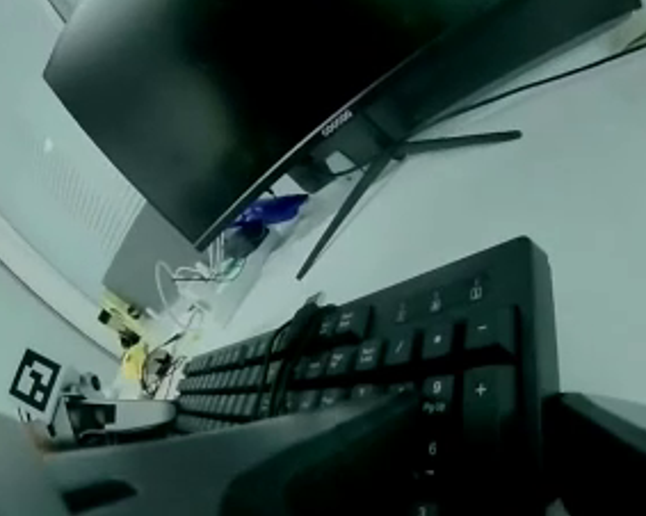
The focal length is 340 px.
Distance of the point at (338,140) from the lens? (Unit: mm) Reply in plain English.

The depth of the point at (338,140) is 561 millimetres.

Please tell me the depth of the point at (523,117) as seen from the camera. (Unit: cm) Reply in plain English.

The range from the camera to the point at (523,117) is 30.3 centimetres.

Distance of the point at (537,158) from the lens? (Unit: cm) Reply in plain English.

In this image, the depth of the point at (537,158) is roughly 24.9 centimetres.

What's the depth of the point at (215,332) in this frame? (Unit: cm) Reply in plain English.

In camera coordinates, the point at (215,332) has a depth of 64.6 centimetres.

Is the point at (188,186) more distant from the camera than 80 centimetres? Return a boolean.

false

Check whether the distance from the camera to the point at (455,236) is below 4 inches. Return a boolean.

false

